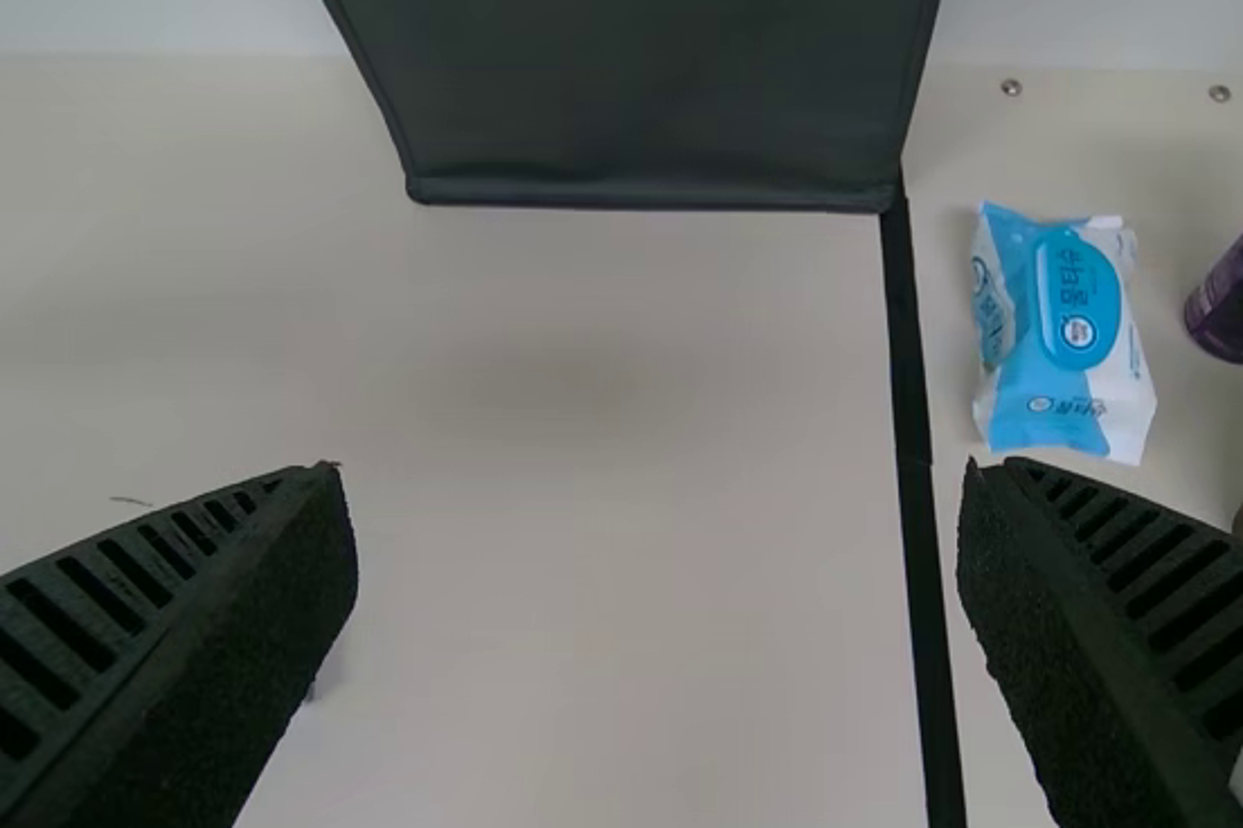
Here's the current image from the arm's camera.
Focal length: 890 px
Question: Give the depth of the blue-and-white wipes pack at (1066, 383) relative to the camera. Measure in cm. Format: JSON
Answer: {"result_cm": 44.0}

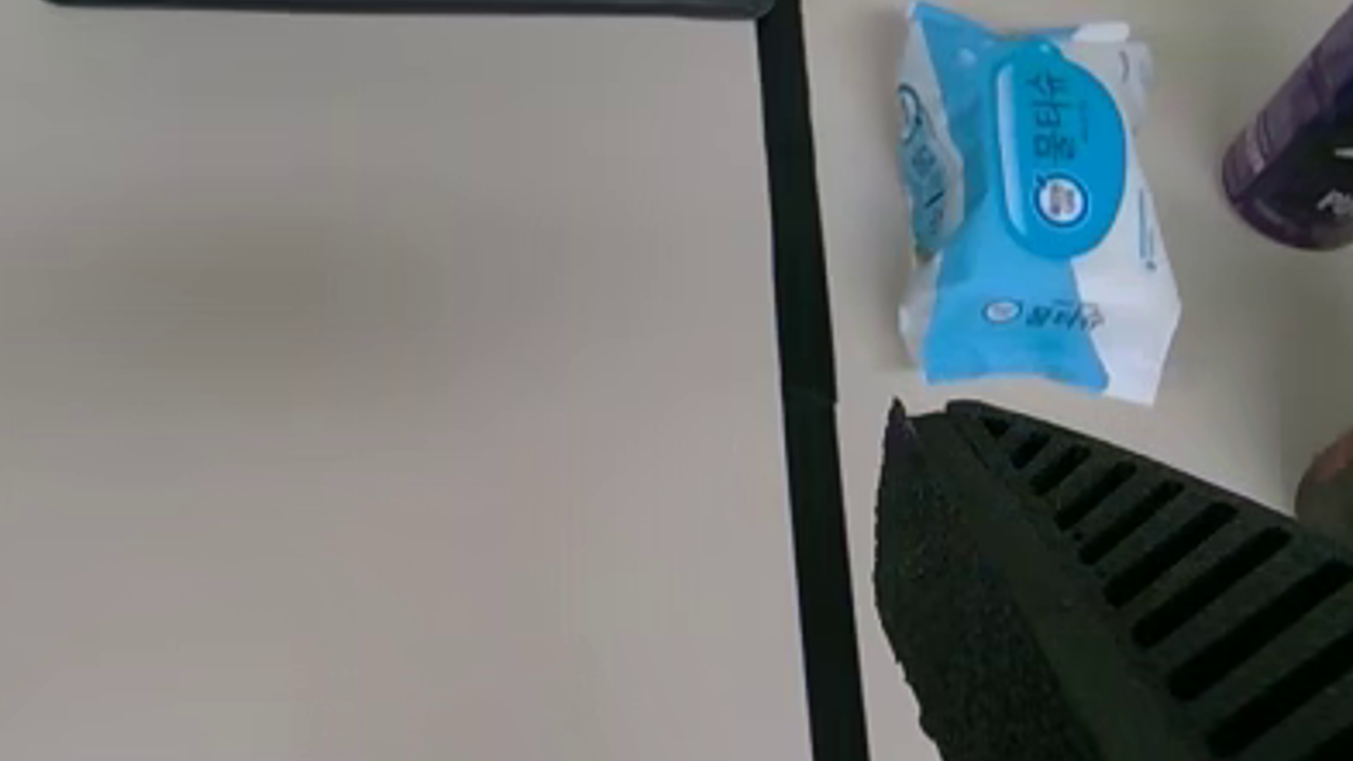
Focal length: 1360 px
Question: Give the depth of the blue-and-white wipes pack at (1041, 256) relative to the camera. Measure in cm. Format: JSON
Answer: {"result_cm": 44.0}

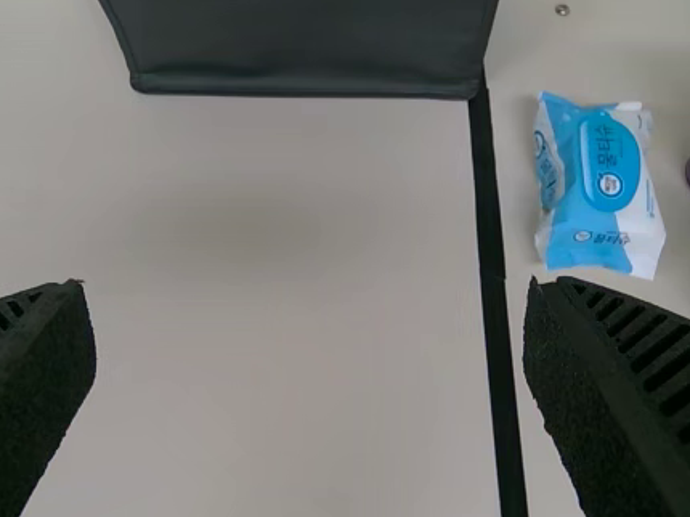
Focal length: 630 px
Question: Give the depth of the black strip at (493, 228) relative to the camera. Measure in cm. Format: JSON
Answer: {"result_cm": 49.2}

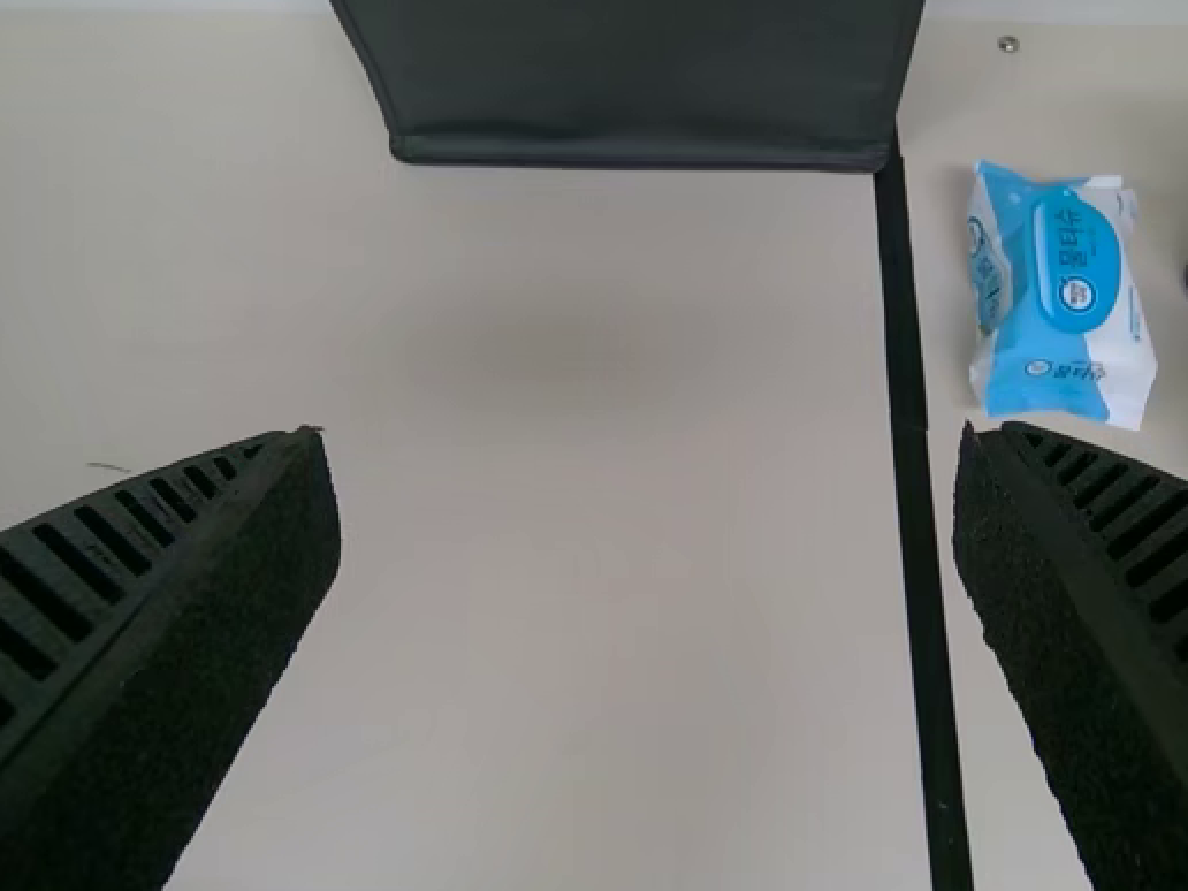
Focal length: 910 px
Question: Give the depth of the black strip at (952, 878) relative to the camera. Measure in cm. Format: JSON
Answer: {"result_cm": 38.5}

